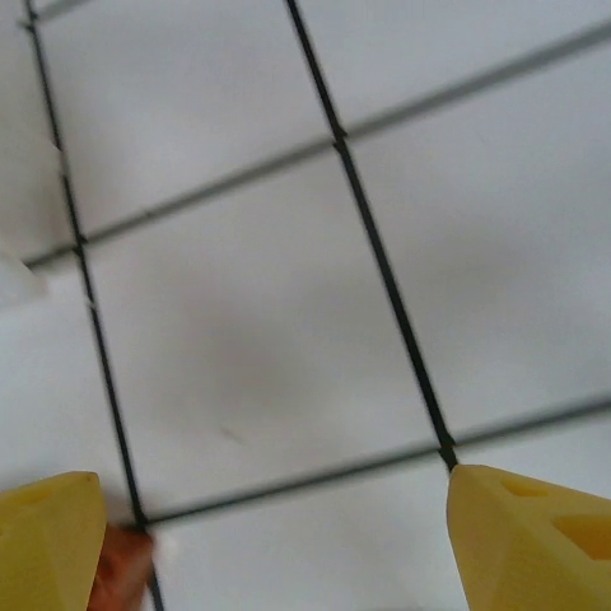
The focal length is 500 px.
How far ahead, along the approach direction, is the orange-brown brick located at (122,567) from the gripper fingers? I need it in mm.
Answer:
29
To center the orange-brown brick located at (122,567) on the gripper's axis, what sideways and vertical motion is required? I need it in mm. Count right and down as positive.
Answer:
[-43, 60]
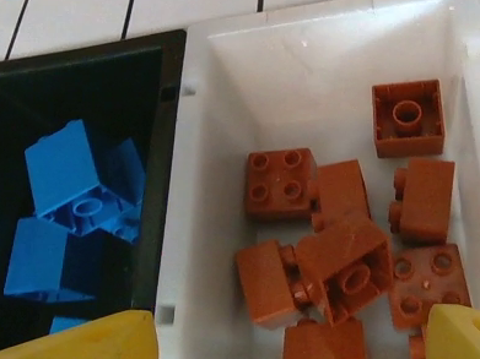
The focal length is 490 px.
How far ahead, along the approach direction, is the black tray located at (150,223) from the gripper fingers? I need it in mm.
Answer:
81
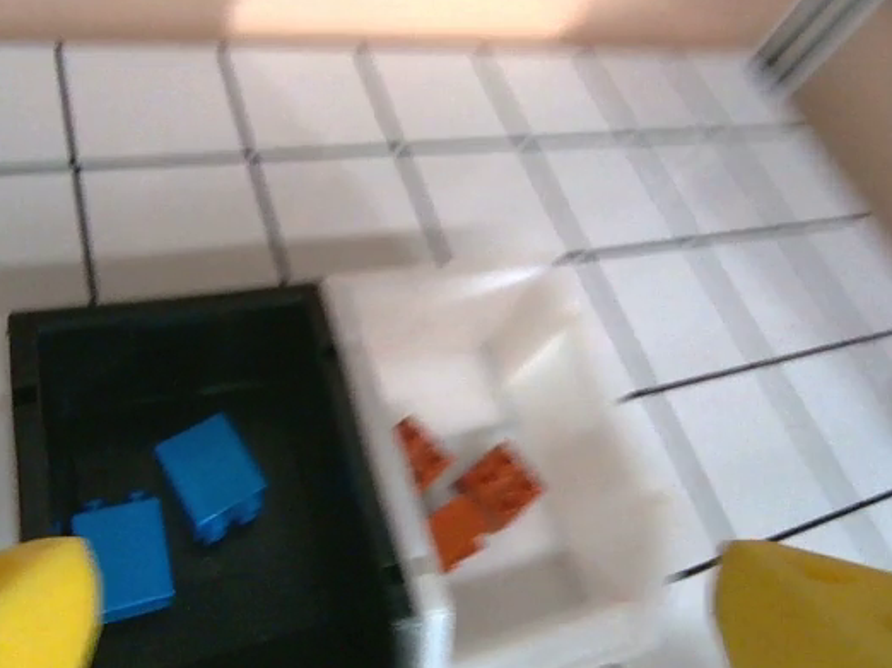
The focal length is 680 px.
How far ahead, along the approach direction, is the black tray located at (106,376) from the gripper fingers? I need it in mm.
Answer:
175
